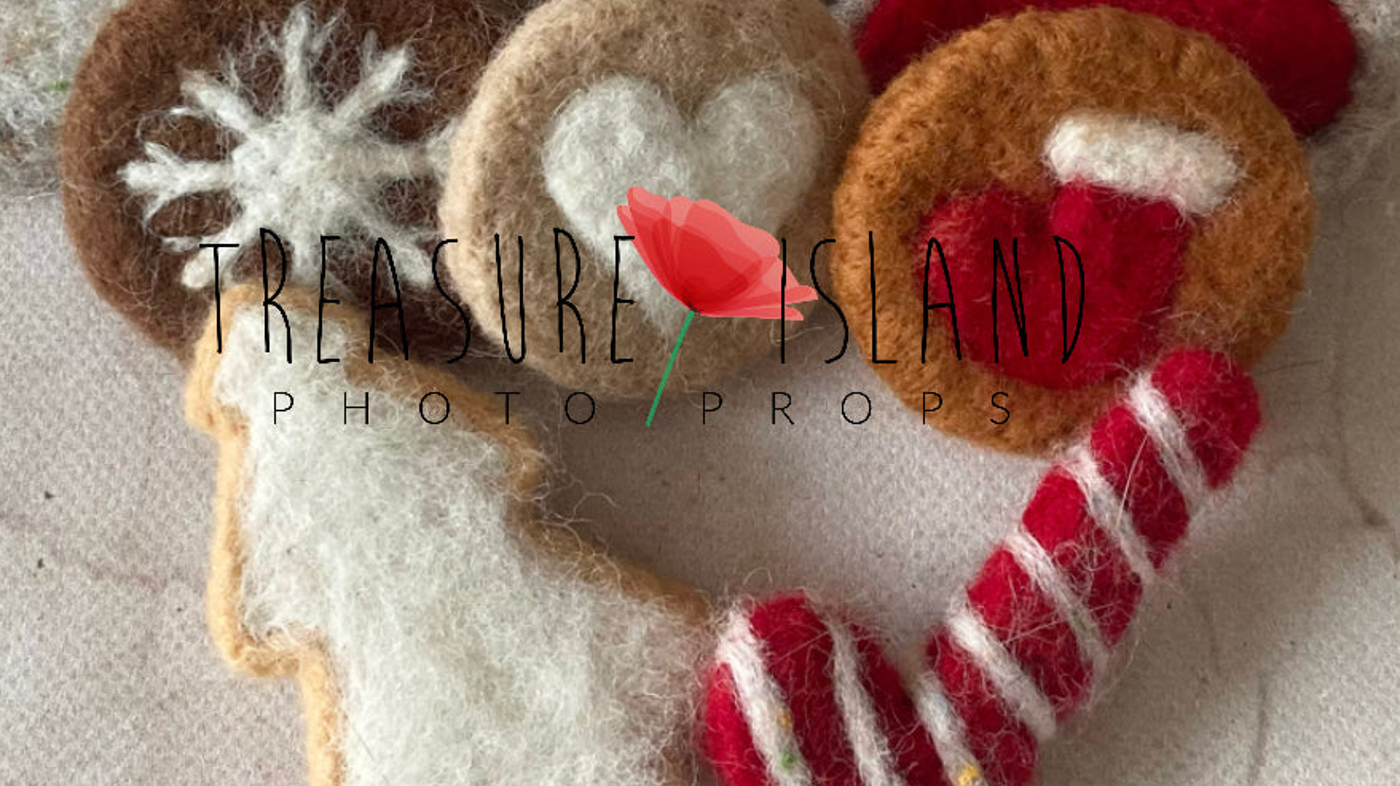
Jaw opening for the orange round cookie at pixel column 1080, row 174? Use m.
0.049
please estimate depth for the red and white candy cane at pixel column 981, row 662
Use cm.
22.4
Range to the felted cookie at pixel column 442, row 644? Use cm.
22.2
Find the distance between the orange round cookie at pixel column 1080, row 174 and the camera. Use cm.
22.6
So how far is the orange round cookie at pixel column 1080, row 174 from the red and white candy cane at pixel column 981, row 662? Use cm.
5.1
